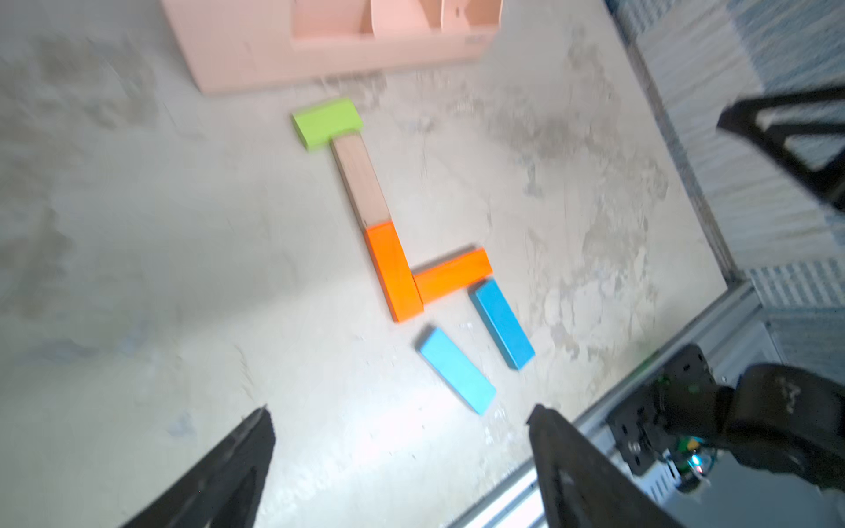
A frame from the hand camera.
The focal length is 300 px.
Q1. What three-part shift, in the hand's frame, reaches the green block at pixel (330, 119), in cm?
A1. 7.8 to the left, then 7.0 up, then 25.0 forward

Q2. Give me the side offset to the blue block at pixel (438, 349), measured from the fingertips. Answer in cm.
A2. 2.6 to the right

Q3. Is the orange block at pixel (383, 239) positioned less than 10 centimetres from the arm's fingertips? True or false?
A3. false

Q4. How far away from the viewer does the blue block at pixel (438, 349) sit, in cm?
A4. 28.5

